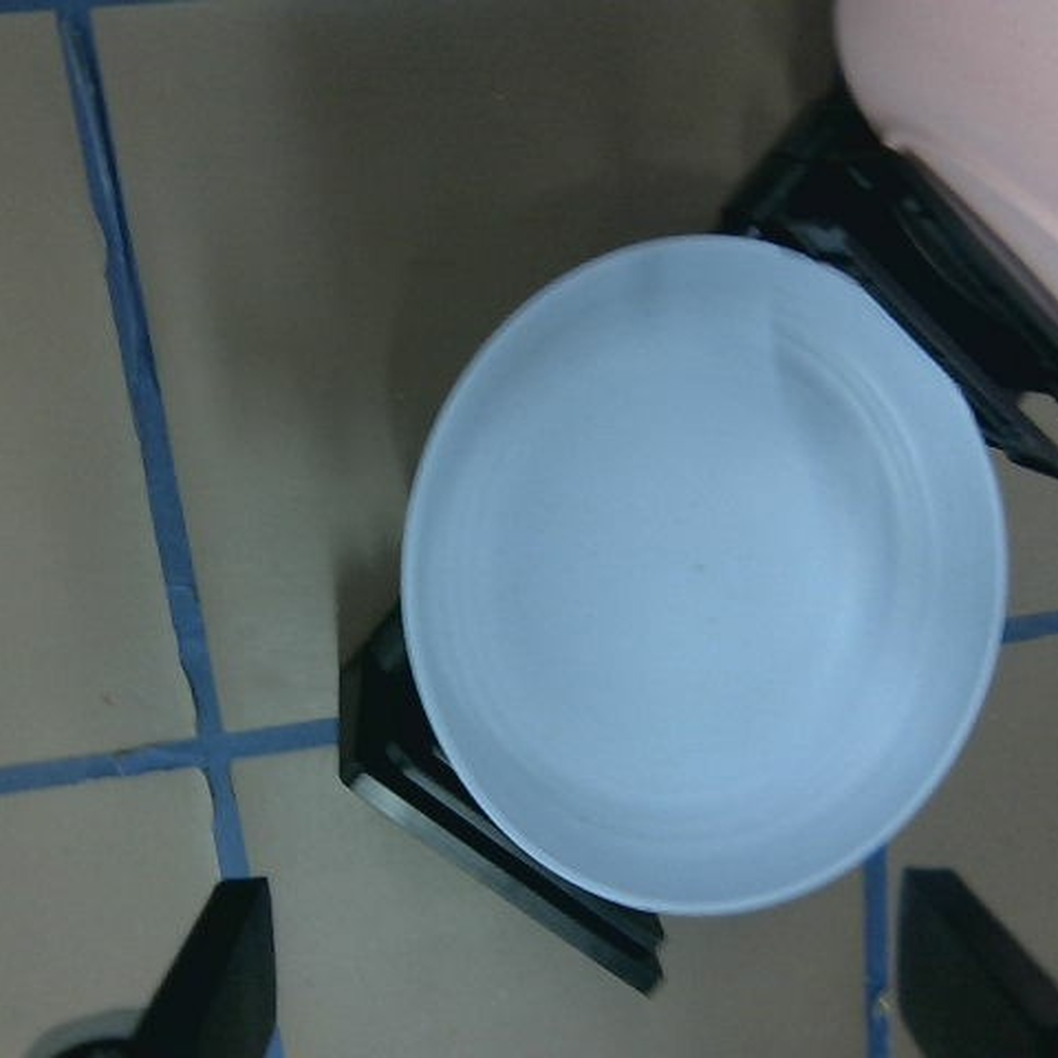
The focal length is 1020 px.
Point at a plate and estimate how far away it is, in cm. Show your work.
Pixel: (704, 534)
Opposite edges: (478, 798), (922, 354)
Size in pixels = √((922 − 478)² + (798 − 354)²) = 628 px
Actual size ≈ 18.9 cm
Depth = focal length × actual size / size in pixels = 1020 × 18.9 / 628 = 30.7 cm
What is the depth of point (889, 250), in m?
0.298
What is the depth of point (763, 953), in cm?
40.7
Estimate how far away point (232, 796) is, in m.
0.356
